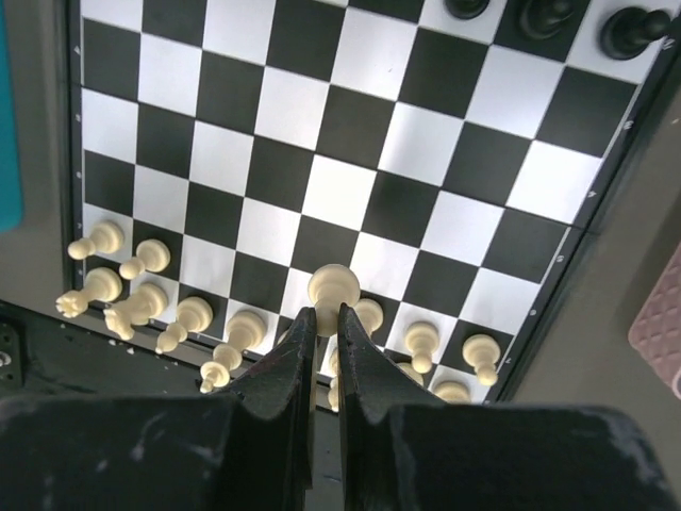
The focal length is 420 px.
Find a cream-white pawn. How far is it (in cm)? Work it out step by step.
Pixel: (195, 313)
Edge pixels: (157, 338), (208, 305)
Apparent size = √((208 − 157)² + (338 − 305)²) = 61 px
Real size ≈ 3.9 cm
Depth = focal length × real size ÷ apparent size = 420 × 3.9 ÷ 61 = 26.9 cm
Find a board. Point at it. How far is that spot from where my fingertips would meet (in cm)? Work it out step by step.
Where the fingertips would meet: pixel (329, 315), depth ≈ 14.9 cm
Board: pixel (408, 144), depth ≈ 21.8 cm
Forward = object depth − fingertip depth = 21.8 − 14.9 = 6.9 cm
Right of the fingertips ≈ 3.9 cm
Down from the fingertips ≈ -8.0 cm
Straight-line distance = √(forward² + right² + down²) = √(6.9² + 3.9² + (-8.0)²) = 11.3 cm
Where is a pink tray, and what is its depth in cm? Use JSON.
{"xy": [655, 329], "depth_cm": 23.3}
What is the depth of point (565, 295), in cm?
23.2
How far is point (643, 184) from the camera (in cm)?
22.4
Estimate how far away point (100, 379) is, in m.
0.35
